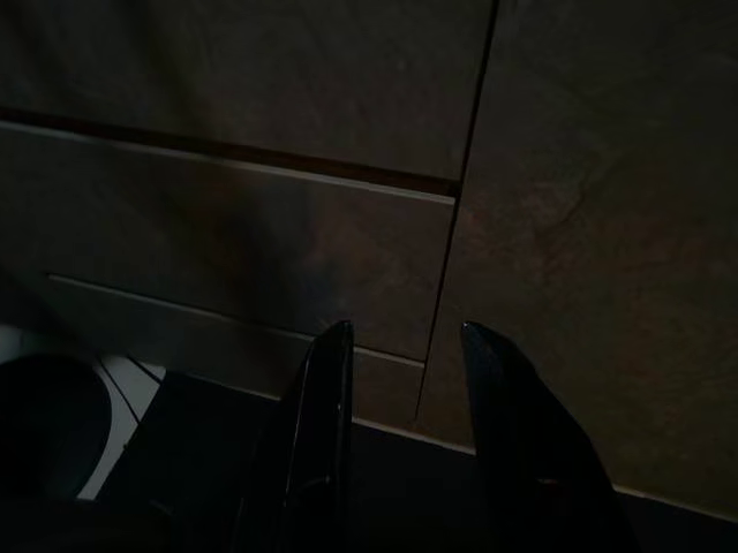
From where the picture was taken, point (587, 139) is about 10 inches away.
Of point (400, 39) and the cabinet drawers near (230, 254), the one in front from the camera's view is point (400, 39).
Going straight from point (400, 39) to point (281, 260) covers 9 inches.
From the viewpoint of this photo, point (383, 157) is 11 inches away.
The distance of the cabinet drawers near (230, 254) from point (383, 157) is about 8 inches.
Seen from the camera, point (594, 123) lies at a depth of 9 inches.
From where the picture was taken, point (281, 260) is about 16 inches away.
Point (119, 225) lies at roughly 17 inches from the camera.
